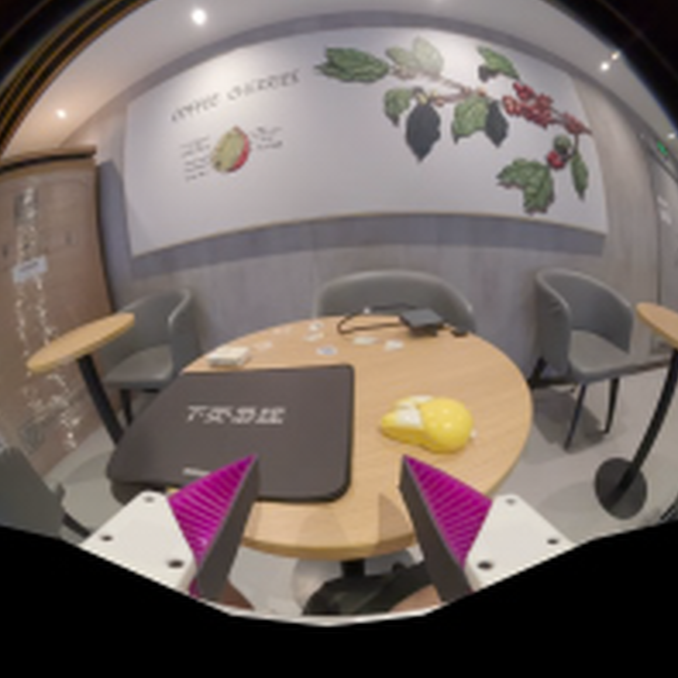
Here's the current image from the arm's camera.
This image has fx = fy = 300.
Okay, the point at <418, 197> versus the point at <135, 311>: which one's closer to the camera? Reply in plain English. -> The closer one is the point at <418, 197>.
distance camera the point at <373, 156>
Reply in plain English. -> Estimated at 1.25 m.
What's the range from the camera to the point at <314, 118>? Reply in plain English. -> About 1.18 m.
distance camera the point at <435, 445>
Reply in plain English. -> Its depth is about 0.26 m.
Where along the depth axis is the point at <98, 407>, counting from the camera? Reply in plain English. -> I'd estimate 0.91 m.
Now find how far the point at <314, 118> is from the point at <135, 311>. Reply in plain English. -> roughly 1.51 m
From this vantage point, how far off is the point at <517, 321>? Reply in plain English. -> Around 1.58 m.
